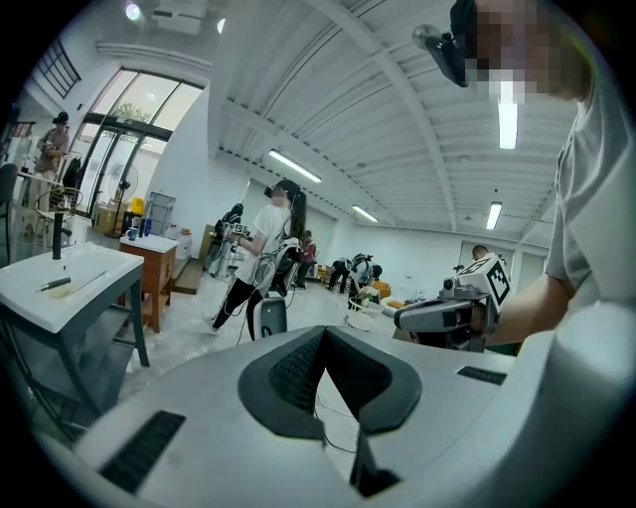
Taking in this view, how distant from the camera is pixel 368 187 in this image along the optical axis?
11.212 ft

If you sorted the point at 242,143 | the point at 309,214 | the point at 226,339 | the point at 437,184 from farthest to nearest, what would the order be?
the point at 309,214
the point at 242,143
the point at 437,184
the point at 226,339

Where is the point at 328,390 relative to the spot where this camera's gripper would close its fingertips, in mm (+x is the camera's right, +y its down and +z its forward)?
(50, 1094, 884)

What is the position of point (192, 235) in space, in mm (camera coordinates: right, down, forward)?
(-3063, -412, 2924)

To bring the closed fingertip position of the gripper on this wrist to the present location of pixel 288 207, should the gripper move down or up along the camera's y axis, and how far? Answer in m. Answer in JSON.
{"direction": "up", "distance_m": 0.368}

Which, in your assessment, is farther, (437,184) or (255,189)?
(255,189)

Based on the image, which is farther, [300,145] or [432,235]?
[432,235]

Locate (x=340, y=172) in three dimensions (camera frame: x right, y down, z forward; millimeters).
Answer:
(413, -1776, 3056)

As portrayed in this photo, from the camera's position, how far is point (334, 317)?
271.3 cm

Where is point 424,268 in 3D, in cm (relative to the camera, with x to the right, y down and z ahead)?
(314.4, 47.2, 405.9)

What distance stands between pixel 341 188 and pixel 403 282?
133.90 inches

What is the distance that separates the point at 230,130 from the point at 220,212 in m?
1.995

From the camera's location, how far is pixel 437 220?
374.1 cm

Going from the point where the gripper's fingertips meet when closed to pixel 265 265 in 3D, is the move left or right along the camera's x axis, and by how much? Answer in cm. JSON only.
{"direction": "left", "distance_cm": 34.8}

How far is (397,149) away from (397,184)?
1.050 meters

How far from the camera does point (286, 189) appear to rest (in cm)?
100.6

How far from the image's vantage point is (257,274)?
0.895 metres

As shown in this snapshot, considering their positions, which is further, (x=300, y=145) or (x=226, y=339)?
(x=300, y=145)

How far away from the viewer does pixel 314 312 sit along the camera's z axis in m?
2.711

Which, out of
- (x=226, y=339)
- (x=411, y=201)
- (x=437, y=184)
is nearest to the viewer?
(x=226, y=339)

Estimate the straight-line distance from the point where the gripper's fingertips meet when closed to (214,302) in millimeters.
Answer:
2435

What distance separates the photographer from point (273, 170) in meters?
3.838

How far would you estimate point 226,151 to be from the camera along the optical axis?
3133 millimetres

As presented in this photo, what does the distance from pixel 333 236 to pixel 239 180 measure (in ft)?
11.340

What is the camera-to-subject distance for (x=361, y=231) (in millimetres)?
5555

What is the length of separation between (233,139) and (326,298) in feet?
14.372

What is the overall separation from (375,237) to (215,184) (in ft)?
17.040
